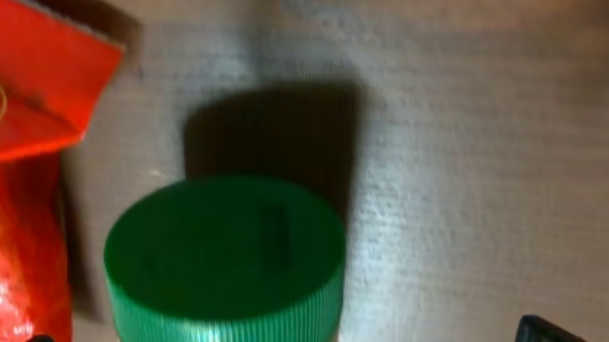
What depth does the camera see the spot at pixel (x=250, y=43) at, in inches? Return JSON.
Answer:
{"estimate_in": 5.4}
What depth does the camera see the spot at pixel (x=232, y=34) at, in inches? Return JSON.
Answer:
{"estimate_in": 5.3}
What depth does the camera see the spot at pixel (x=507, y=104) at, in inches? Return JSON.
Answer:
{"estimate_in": 5.3}
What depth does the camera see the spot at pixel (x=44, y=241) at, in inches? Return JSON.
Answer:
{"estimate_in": 6.4}
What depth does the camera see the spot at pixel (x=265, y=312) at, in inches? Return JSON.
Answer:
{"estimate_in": 4.2}
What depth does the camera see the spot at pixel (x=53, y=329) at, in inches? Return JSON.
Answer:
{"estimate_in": 7.0}
